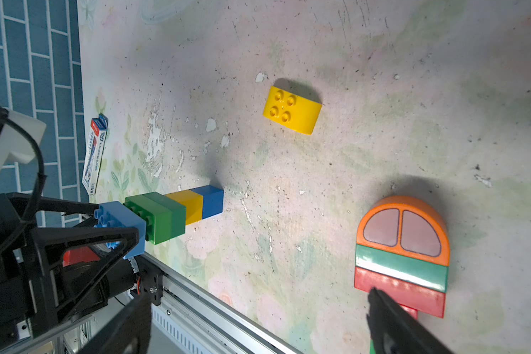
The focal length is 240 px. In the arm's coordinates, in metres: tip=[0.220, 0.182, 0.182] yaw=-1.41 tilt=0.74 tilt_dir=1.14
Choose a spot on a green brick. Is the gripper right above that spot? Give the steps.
Green brick: pixel (420, 272)
Where the gripper would land: (363, 211)
Gap right in the picture ≈ 0.047 m
Gap up in the picture ≈ -0.029 m
Picture right, in the arm's axes = (cos(yaw), sin(yaw)) = (cos(-1.41), sin(-1.41)) = (0.160, -0.987)
Picture up, in the arm's axes = (-sin(yaw), cos(yaw)) = (0.987, 0.160)
Move = gap right · picture right + gap up · picture up = 0.047 · (0.160, -0.987) + (-0.029) · (0.987, 0.160) = (-0.021, -0.051) m
New position = tip + move = (0.220, 0.182) + (-0.021, -0.051) = (0.199, 0.131) m
Length of the move = √((-0.021)² + (-0.051)²) = 0.055 m
Lined up (within 0.02 m)? 0.055 ≥ 0.02, so no
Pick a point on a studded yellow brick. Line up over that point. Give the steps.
Studded yellow brick: pixel (292, 110)
Where the gripper would land: (363, 211)
Gap right in the picture ≈ -0.067 m
Gap up in the picture ≈ 0.090 m
Picture right, in the arm's axes = (cos(yaw), sin(yaw)) = (cos(-1.41), sin(-1.41)) = (0.160, -0.987)
Picture up, in the arm's axes = (-sin(yaw), cos(yaw)) = (0.987, 0.160)
Move = gap right · picture right + gap up · picture up = -0.067 · (0.160, -0.987) + 0.090 · (0.987, 0.160) = (0.078, 0.081) m
New position = tip + move = (0.220, 0.182) + (0.078, 0.081) = (0.298, 0.263) m
Length of the move = √(0.078² + 0.081²) = 0.112 m
Lined up already (within 0.02 m)? 0.112 ≥ 0.02, so no
